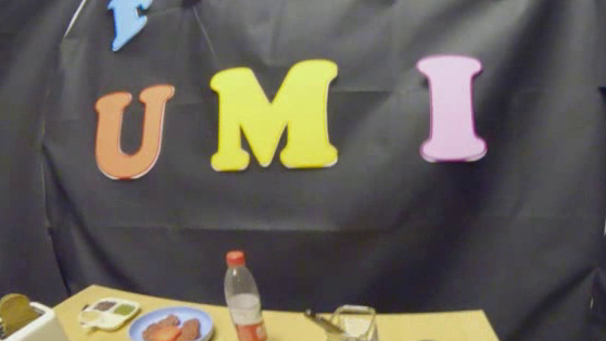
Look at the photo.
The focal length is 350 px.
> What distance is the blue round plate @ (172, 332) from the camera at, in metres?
0.639 metres
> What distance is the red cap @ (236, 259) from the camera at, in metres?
0.603 metres
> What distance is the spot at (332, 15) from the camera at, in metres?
0.905 metres
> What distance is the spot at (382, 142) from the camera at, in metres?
0.863 metres
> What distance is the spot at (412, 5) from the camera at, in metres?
0.849 metres
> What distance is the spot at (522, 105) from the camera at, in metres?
0.753 metres
